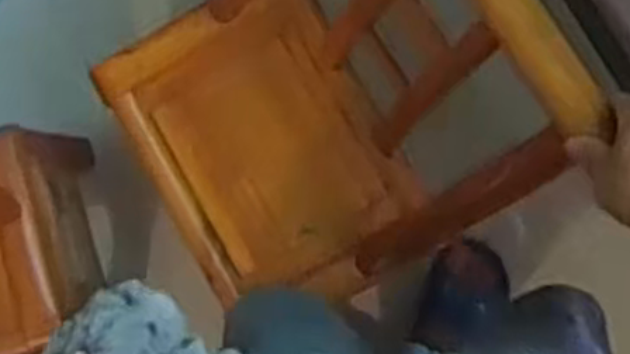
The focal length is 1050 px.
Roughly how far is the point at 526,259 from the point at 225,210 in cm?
42.3

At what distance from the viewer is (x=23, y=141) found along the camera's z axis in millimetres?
1218

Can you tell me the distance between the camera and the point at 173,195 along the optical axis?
1.158m

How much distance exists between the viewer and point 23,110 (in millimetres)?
1513

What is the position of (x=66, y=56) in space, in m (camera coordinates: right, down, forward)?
(-0.364, -0.176, 1.523)

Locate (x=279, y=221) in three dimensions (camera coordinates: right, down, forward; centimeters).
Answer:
(-4.0, 4.9, 116.2)

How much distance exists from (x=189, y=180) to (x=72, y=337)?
1.793 ft

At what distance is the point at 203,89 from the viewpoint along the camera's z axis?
1.157 m

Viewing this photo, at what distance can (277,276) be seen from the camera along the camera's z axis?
116.2 cm

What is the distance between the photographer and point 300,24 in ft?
3.742

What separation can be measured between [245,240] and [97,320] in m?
0.546

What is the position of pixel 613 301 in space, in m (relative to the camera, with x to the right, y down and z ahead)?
(0.359, 0.149, 1.290)

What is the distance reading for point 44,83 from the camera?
1.519 meters

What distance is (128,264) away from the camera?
57.57 inches

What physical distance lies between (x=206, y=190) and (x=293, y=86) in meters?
0.151

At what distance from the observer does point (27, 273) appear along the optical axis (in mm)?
1158
